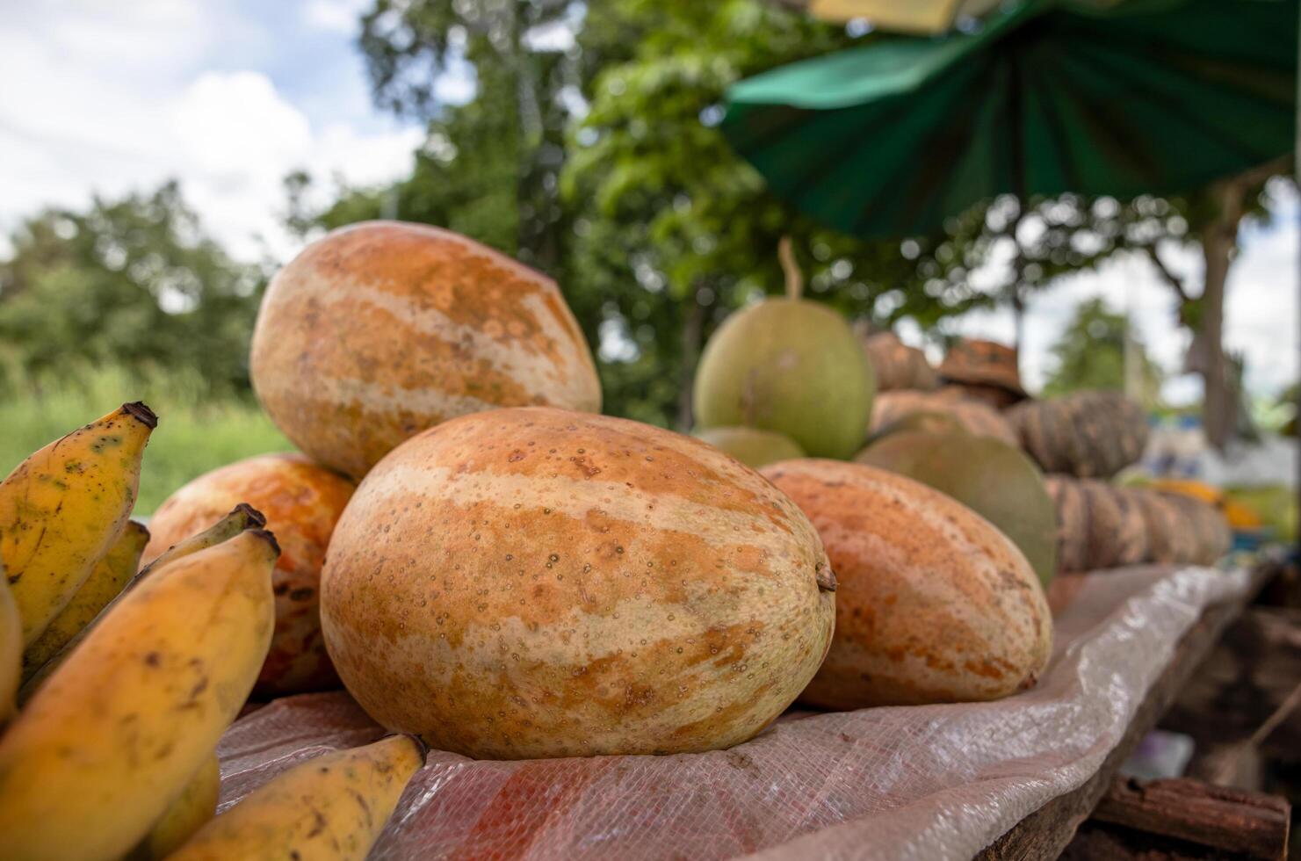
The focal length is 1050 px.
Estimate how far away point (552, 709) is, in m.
0.856
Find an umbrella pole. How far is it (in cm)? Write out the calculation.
Position in the image: (1020, 205)
Opposite edges: (1015, 56), (1017, 371)
Size in pixels = √((1017 − 1015)² + (371 − 56)²) = 315 px
Physical size ≈ 80.0 cm
Distance = focal length × physical size ÷ size in pixels = 1050 × 80.0 ÷ 315 = 266.7 cm
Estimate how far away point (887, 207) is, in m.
3.106
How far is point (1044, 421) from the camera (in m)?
1.955
